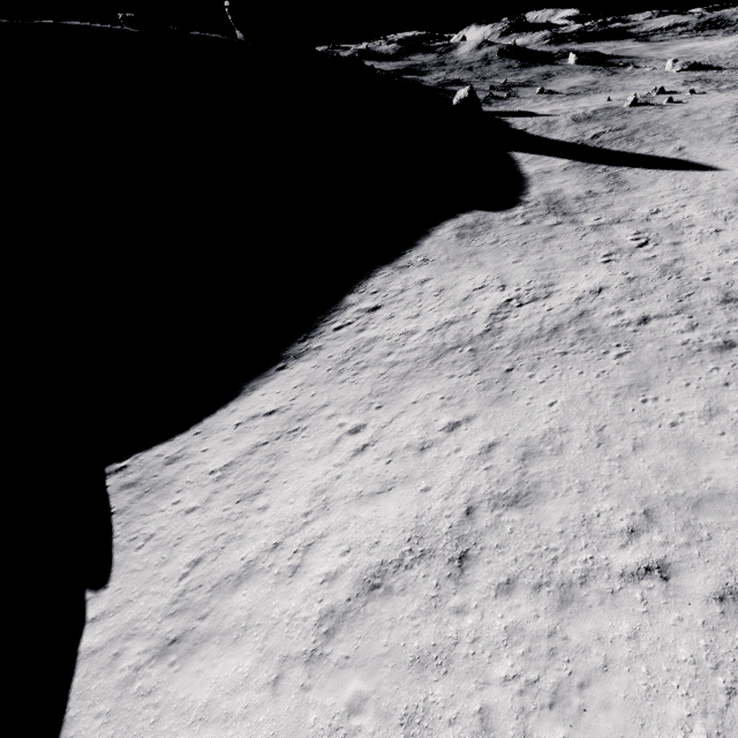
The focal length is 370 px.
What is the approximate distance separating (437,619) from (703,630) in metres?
4.99

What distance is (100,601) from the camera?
9.95 meters

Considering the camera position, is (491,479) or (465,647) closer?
(465,647)

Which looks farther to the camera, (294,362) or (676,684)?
(294,362)

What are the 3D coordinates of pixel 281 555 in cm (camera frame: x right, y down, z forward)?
(-240, 513, 1016)

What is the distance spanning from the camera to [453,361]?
50.9 feet

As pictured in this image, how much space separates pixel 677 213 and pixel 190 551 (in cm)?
3314

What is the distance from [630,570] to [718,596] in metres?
1.46

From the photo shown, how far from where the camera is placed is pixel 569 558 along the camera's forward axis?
8508mm

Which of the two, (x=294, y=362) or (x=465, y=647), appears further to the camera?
(x=294, y=362)

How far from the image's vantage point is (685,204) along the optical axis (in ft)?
84.1

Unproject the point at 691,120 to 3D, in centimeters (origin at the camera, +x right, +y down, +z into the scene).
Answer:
(3447, -2658, 3947)

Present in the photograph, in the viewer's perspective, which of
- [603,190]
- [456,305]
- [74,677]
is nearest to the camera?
[74,677]

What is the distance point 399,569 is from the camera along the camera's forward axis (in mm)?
9180

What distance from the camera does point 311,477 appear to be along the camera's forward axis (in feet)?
39.9

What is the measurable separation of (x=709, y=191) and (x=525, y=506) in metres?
31.4

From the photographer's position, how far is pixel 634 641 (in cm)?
707

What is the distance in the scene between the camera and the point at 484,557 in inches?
353

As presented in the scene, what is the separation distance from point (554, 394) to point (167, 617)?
518 inches

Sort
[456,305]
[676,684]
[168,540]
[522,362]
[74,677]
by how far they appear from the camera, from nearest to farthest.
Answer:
[676,684] → [74,677] → [168,540] → [522,362] → [456,305]

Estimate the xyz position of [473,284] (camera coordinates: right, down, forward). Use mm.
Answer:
(5798, -4709, 20500)

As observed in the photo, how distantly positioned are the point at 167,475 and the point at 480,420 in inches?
444

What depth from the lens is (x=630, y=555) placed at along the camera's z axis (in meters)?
8.27
